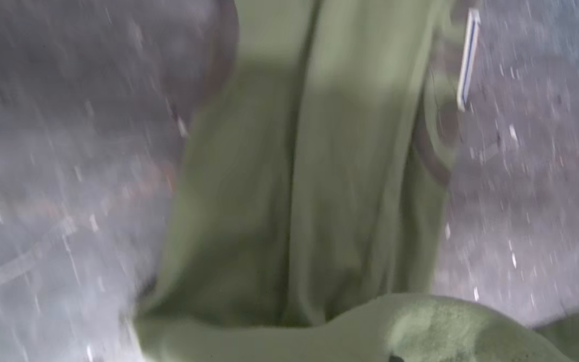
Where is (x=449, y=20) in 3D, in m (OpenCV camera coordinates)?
(0.118, -0.111, 0.249)

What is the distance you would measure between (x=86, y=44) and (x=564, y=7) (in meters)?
0.372

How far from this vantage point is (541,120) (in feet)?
0.948

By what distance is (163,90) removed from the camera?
200 mm

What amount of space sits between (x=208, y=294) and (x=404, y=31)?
0.192 metres

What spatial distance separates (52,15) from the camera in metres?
0.187

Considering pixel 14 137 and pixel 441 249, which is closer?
pixel 14 137

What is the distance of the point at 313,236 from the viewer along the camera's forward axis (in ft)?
0.704

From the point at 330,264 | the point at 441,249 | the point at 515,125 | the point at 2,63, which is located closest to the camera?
the point at 2,63

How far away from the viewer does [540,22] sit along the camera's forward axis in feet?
0.931

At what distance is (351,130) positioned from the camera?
0.735 feet

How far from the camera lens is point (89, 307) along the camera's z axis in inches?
7.65

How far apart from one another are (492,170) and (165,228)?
0.238m

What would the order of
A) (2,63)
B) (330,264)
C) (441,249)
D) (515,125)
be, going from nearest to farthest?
(2,63)
(330,264)
(441,249)
(515,125)

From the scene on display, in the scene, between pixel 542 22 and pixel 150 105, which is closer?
pixel 150 105

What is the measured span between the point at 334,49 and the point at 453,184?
0.423 ft

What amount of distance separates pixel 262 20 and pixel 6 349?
0.184 meters

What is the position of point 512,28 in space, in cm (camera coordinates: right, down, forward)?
(18.7, -12.1, 27.3)

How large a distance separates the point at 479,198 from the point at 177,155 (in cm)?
21.8

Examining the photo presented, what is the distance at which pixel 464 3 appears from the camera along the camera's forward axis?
254 mm

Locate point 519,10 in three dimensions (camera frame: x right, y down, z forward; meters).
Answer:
(0.196, -0.138, 0.275)

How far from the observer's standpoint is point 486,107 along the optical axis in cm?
26.6

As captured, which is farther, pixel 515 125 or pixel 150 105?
pixel 515 125
